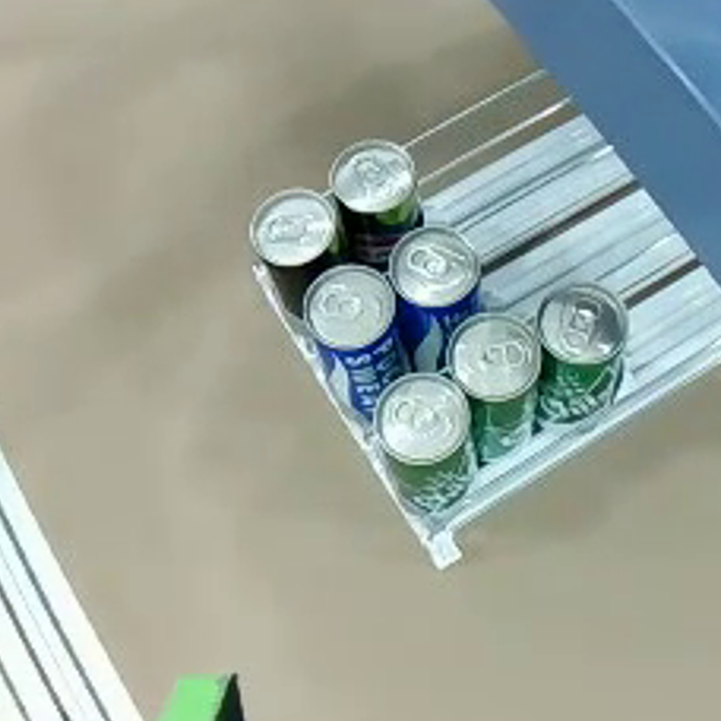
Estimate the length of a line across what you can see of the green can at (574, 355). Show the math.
Real size: about 4.5 cm
Edges: (542, 355), (624, 355)
Size in pixels = 624 - 542 = 82 px
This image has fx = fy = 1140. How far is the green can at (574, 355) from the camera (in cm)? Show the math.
Distance from the camera = focal length * real size / size in pixels = 1140 * 4.5 / 82 = 62.6 cm
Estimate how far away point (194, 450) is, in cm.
74.7
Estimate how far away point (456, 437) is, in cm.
60.3
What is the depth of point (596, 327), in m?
0.63
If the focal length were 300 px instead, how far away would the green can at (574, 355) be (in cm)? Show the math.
Distance from the camera = focal length * real size / size in pixels = 300 * 4.5 / 82 = 16.5 cm
